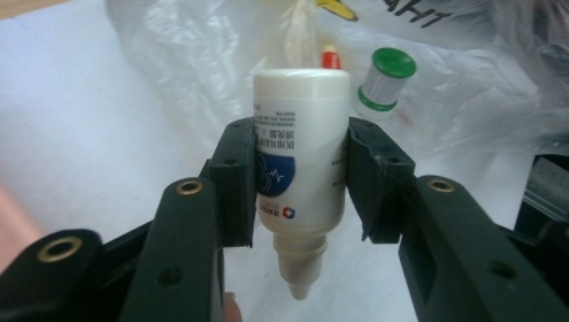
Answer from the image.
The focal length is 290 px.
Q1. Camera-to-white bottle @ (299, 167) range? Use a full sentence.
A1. The z-distance from the camera to the white bottle @ (299, 167) is 9.5 centimeters.

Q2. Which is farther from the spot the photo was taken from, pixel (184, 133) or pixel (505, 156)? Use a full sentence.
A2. Of pixel (184, 133) and pixel (505, 156), the one sitting further away is pixel (505, 156).

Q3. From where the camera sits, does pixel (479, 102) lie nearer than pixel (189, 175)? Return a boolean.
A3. False

